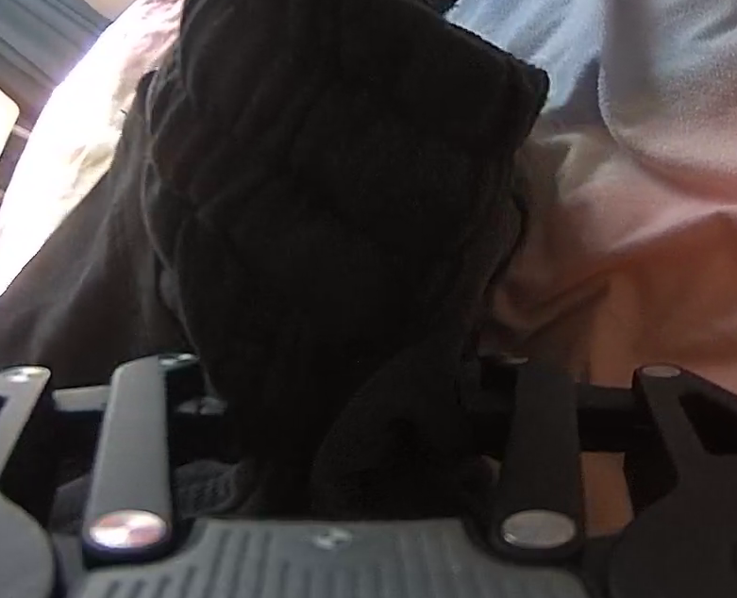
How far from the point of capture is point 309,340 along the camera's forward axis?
0.108 metres

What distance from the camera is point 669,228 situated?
0.205 m

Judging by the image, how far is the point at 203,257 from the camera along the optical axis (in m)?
0.106

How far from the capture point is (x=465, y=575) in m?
0.057

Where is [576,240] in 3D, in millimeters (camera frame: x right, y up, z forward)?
(68, 17, 224)

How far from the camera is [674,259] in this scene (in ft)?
0.660

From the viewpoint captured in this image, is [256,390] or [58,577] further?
[256,390]

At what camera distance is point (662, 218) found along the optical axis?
210 millimetres

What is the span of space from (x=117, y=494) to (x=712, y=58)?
0.756ft

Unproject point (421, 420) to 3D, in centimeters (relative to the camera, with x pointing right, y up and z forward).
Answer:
(0.8, -1.8, 10.5)

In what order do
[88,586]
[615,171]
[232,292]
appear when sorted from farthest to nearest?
1. [615,171]
2. [232,292]
3. [88,586]

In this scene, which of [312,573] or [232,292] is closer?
[312,573]

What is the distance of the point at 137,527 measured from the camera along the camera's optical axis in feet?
0.201

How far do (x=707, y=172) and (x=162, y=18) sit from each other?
0.625 meters

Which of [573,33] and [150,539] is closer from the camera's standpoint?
[150,539]

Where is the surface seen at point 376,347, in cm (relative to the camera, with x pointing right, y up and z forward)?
(0.1, -0.8, 10.9)

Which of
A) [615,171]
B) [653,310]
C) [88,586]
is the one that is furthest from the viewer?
[615,171]

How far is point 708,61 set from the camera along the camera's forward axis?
0.215m

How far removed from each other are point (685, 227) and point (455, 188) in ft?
0.423

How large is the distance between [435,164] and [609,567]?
65mm

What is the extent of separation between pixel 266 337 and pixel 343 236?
0.064ft

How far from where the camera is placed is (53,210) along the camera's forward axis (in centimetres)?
65.6
